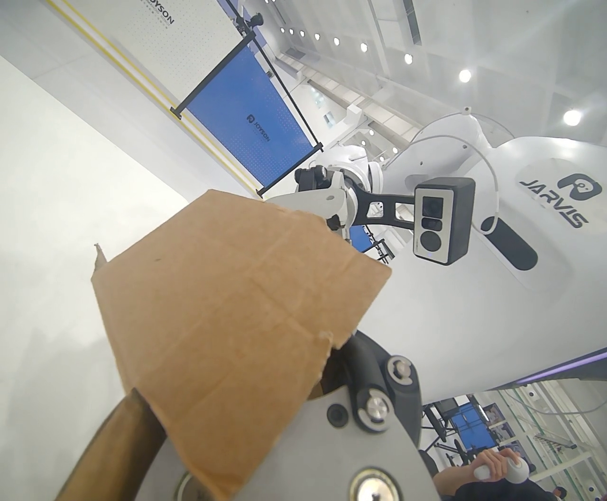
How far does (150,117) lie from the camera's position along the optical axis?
6.589ft

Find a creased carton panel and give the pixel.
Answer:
[228,303]

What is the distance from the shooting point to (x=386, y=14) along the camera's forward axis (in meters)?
3.83

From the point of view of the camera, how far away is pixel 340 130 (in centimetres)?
568.0

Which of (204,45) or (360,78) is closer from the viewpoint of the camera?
(204,45)

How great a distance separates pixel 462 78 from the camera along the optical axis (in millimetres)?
3672

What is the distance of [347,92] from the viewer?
5599 mm

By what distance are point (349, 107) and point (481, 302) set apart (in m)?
6.58

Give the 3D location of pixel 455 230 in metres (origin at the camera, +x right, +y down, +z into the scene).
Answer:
(0.129, -0.019, 0.172)

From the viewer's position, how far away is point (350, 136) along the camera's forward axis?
555.5cm

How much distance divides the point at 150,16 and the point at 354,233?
386.8cm

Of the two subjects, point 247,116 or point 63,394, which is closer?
point 63,394

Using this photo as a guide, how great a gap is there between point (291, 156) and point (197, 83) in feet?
4.53

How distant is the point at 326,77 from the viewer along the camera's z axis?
567.0 centimetres

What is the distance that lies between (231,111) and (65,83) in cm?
158.9

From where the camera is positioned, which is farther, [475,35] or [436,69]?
[436,69]

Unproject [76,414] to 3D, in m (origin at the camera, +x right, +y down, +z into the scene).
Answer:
(-0.212, 0.158, 0.203)

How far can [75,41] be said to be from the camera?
1.60 metres
